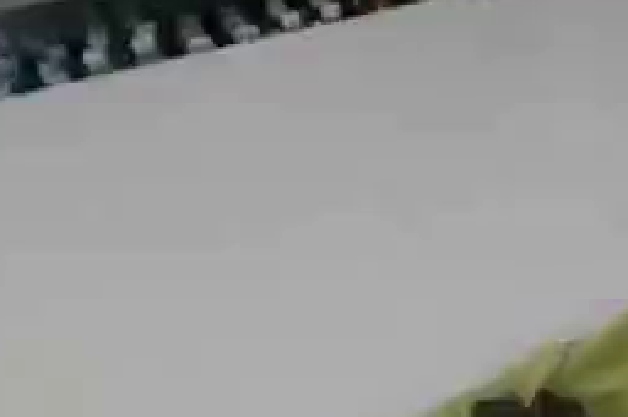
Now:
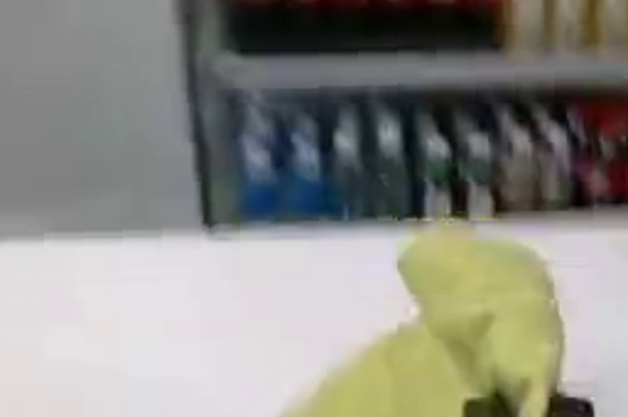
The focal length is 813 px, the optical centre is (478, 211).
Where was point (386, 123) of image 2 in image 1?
[140, 33]
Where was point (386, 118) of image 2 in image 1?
[140, 29]
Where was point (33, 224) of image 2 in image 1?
out of view
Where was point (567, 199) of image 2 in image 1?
hidden
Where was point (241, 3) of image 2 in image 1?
out of view
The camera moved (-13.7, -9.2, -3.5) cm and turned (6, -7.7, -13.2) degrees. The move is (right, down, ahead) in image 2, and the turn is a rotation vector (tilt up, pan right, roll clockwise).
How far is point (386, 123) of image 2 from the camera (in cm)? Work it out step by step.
Same point in image 1: (140, 33)
Lens distortion: small
With the camera's turn undone = (140, 33) rotated by (-6, 7.7, 13.2) degrees = (303, 70)
Disparity in x = 303 − 386 = -83 px
Pixels from centre = 303 − 478 = -175 px
Depth = (focal length × move right − pixels from centre × move ahead) ÷ disparity = (813 × (-13.7) − (-175) × (-3.5)) ÷ (-83) = (-11138.1 − 612.5) ÷ (-83) = -11750.6 ÷ (-83) = 141.6 cm
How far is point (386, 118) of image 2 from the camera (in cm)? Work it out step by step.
Same point in image 1: (140, 29)
Lens distortion: small
With the camera's turn undone = (140, 29) rotated by (-6, 7.7, 13.2) degrees = (304, 66)
Disparity in x = 304 − 386 = -82 px
Pixels from centre = 304 − 478 = -174 px
Depth = (focal length × move right − pixels from centre × move ahead) ÷ disparity = (813 × (-13.7) − (-174) × (-3.5)) ÷ (-82) = (-11138.1 − 609) ÷ (-82) = -11747.1 ÷ (-82) = 143.3 cm
